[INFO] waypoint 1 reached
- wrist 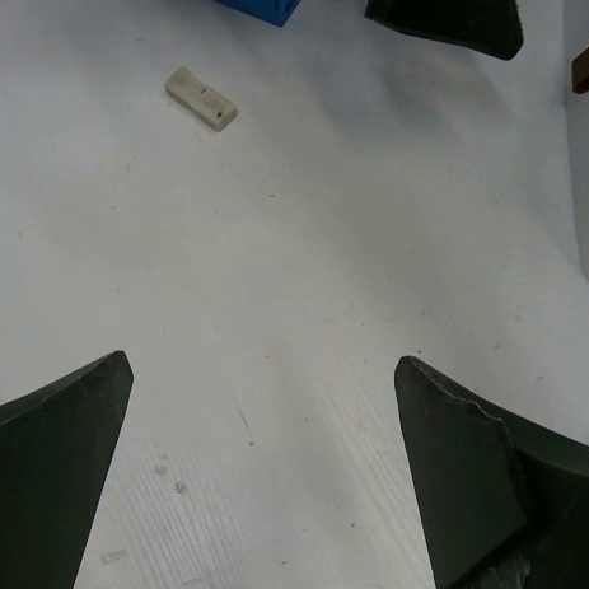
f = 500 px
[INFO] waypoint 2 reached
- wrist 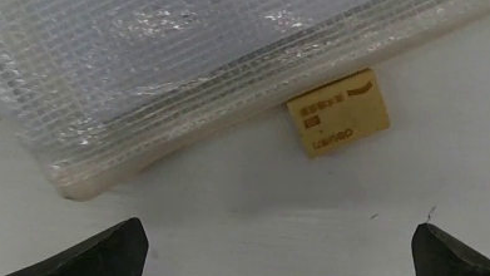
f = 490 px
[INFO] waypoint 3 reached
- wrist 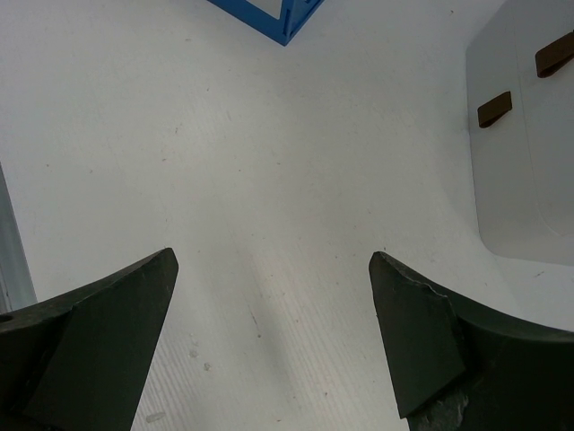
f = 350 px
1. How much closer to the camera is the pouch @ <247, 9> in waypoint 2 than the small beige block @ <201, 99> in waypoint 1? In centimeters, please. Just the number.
18.7
